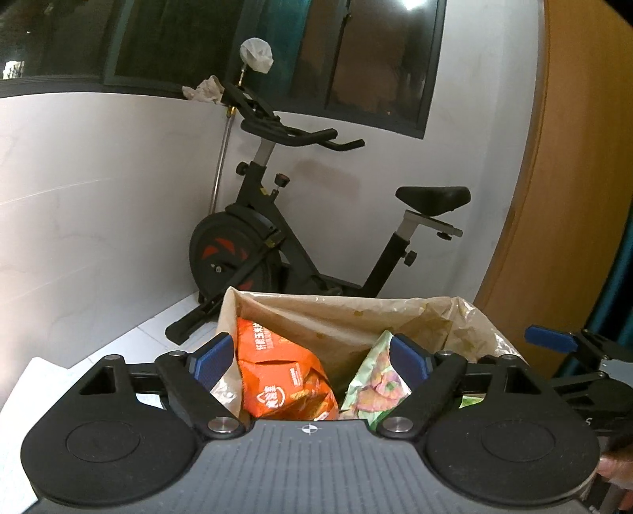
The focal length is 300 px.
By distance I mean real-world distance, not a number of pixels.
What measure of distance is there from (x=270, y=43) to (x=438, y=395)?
180.4 centimetres

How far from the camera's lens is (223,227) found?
1.121 m

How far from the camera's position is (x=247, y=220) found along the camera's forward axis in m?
1.071

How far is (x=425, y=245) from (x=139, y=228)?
114.7cm

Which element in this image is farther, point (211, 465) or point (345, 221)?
point (345, 221)

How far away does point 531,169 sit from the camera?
1.519 ft

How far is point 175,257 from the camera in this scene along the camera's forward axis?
1227 mm

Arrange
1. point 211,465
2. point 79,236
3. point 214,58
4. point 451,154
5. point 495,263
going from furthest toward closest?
point 214,58, point 451,154, point 79,236, point 495,263, point 211,465

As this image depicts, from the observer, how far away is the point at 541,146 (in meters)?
0.433

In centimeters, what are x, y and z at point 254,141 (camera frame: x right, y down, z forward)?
(-30.1, -59.9, 130.5)

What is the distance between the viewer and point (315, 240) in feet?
4.360

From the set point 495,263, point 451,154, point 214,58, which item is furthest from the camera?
point 214,58

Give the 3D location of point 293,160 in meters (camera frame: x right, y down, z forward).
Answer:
(-0.108, -0.474, 1.257)

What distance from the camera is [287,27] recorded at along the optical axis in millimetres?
1236

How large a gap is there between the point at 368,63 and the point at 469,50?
47.9cm

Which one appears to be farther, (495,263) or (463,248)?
(463,248)

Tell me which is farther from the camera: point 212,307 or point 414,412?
point 212,307

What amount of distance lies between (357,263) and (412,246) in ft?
0.831

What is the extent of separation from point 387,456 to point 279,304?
0.791 feet

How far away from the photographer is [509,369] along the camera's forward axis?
0.079 m

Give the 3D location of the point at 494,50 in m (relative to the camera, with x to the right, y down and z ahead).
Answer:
(0.726, -0.883, 0.783)

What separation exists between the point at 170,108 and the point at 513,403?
1.273 meters

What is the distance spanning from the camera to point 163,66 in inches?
36.06
